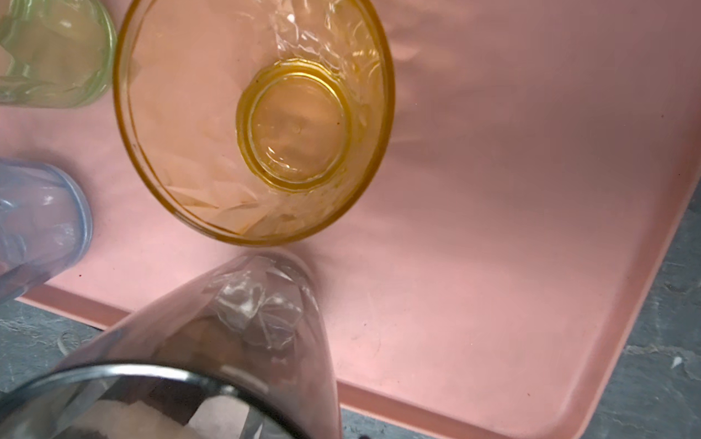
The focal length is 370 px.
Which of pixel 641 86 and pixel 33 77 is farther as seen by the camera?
pixel 641 86

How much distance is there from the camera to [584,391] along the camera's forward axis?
212mm

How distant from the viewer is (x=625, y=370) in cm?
22.0

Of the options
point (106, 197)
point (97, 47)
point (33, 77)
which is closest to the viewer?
point (33, 77)

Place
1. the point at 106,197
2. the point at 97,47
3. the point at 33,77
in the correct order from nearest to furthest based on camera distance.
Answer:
1. the point at 33,77
2. the point at 97,47
3. the point at 106,197

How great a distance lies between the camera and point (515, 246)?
207 millimetres

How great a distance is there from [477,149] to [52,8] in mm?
199

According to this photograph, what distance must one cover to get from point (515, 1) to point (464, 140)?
0.067m

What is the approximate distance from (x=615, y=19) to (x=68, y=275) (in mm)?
323

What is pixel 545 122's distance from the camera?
200 millimetres

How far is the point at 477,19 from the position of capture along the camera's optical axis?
7.66 inches

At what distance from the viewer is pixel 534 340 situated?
0.214 metres

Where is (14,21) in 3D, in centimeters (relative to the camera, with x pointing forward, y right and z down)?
(13.5, -12.1, -6.6)

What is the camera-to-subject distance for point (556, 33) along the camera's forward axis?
195mm

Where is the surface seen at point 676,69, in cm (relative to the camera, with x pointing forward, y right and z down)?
(19.7, 16.6, -7.1)

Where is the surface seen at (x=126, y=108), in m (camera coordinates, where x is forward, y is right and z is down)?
(0.112, -0.067, -0.031)

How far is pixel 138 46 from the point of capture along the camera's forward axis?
0.364 ft

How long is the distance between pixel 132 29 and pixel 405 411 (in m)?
0.215

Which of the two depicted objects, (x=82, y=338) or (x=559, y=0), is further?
(x=82, y=338)

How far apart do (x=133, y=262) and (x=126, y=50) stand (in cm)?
13.8

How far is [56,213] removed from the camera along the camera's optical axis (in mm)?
185

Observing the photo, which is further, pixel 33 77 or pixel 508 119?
pixel 508 119

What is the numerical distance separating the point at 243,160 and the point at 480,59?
13.1 centimetres
